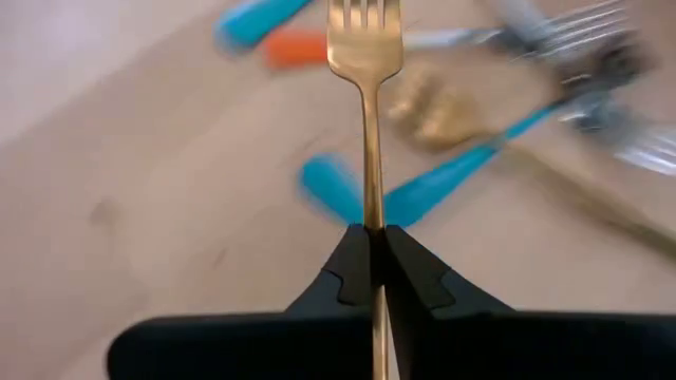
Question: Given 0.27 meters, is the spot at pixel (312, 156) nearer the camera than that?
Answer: yes

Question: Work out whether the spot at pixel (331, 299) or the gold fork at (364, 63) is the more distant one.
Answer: the gold fork at (364, 63)

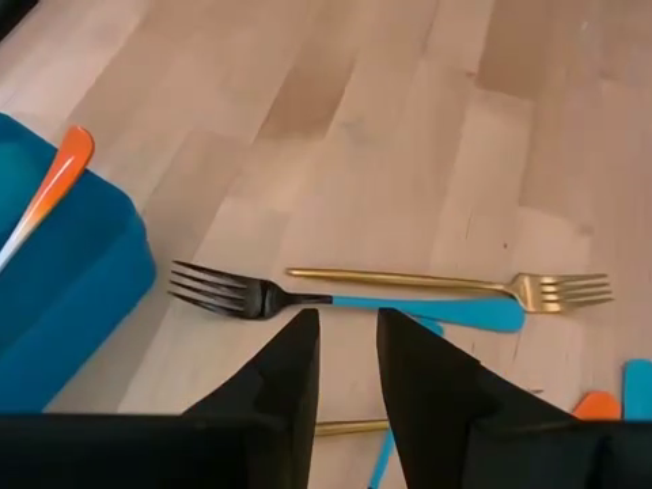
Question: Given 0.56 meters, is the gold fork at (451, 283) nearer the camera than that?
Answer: yes

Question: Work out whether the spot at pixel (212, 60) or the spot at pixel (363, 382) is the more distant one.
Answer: the spot at pixel (212, 60)

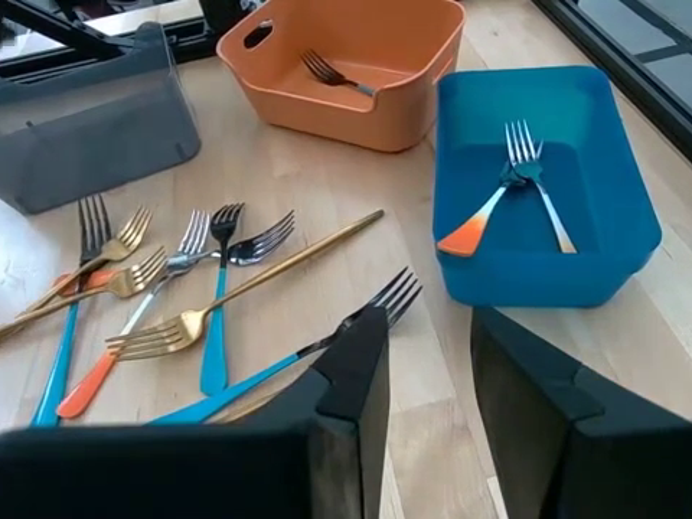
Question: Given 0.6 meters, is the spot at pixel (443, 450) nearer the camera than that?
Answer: yes

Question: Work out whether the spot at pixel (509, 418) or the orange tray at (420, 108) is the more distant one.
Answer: the orange tray at (420, 108)

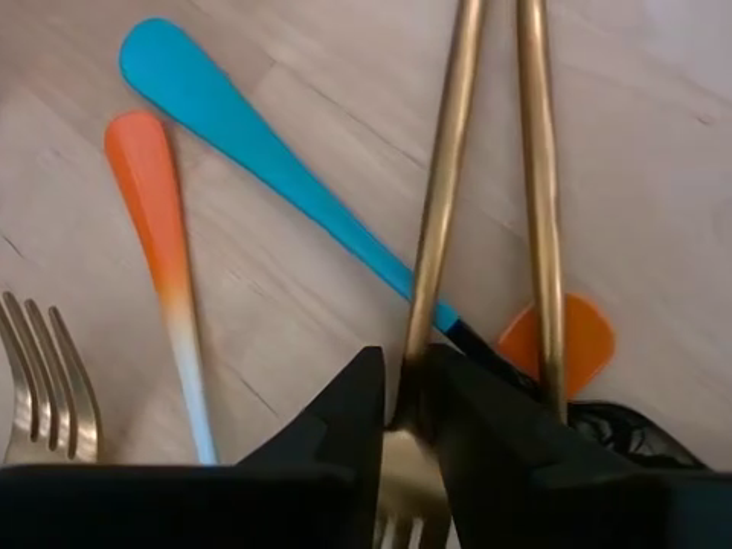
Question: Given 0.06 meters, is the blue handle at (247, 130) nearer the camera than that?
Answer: no

